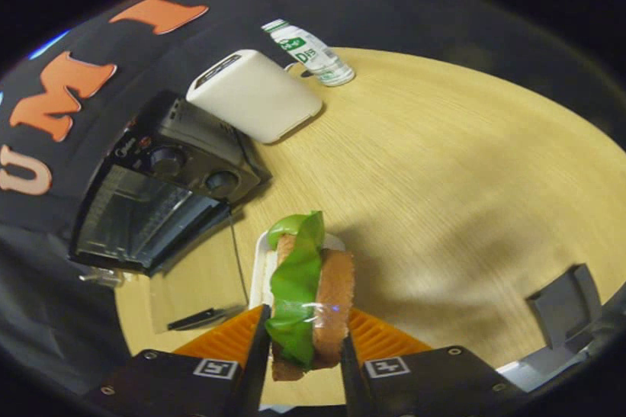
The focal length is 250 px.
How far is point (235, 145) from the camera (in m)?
0.30
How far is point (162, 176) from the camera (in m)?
0.24
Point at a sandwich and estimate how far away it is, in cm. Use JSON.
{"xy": [305, 340], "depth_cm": 10.3}
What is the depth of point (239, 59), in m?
0.21
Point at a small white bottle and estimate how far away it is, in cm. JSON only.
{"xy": [301, 44], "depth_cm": 25.5}
